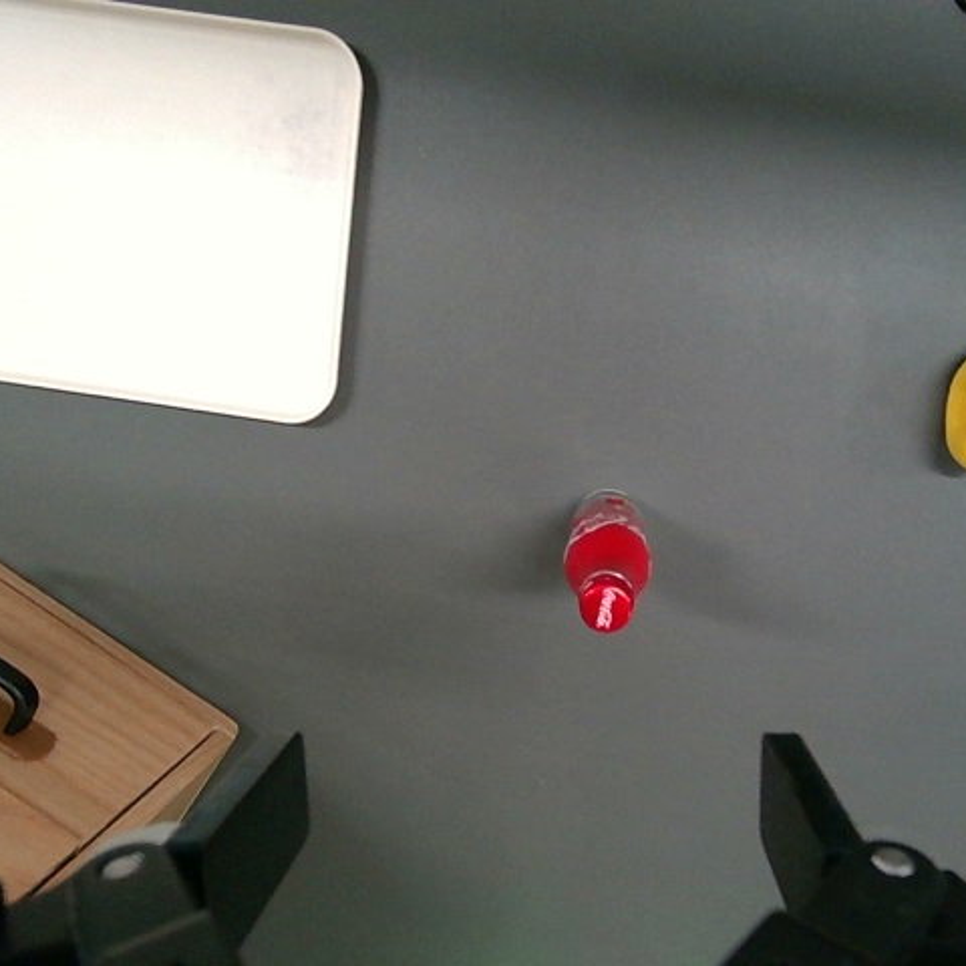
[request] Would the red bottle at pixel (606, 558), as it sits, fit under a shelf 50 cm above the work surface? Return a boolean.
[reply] true
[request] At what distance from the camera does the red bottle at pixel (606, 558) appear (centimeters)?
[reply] Around 43.3 cm.
